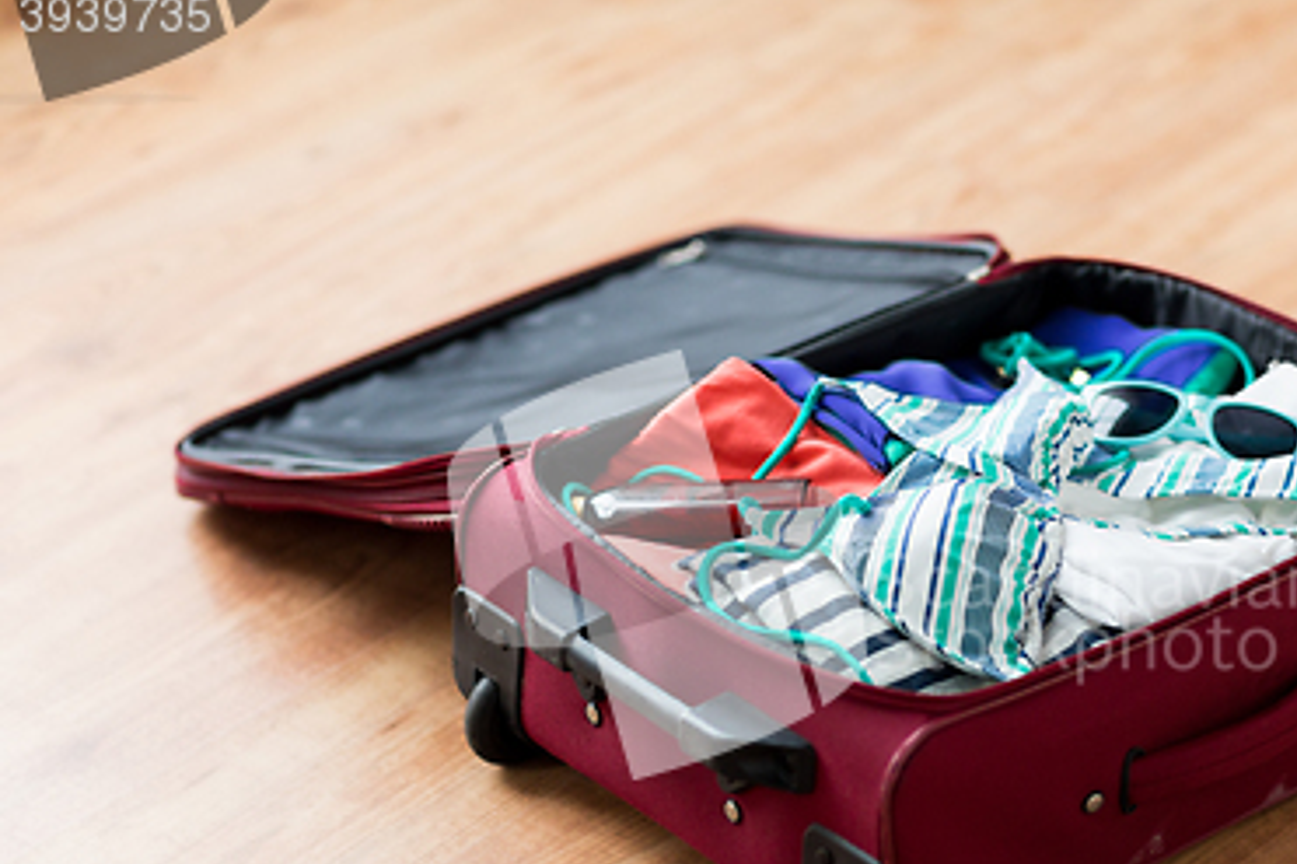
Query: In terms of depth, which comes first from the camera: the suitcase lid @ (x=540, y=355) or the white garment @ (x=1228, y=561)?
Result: The white garment, by the look of it.
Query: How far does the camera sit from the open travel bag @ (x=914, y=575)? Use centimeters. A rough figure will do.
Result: Its depth is about 169 cm.
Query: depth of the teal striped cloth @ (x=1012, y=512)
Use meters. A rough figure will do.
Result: I'd say 1.73 m.
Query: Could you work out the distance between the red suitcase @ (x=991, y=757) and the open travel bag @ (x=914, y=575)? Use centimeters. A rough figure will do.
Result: Straight line: 16 cm.
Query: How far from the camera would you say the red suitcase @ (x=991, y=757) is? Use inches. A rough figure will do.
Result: Somewhere near 62 in.
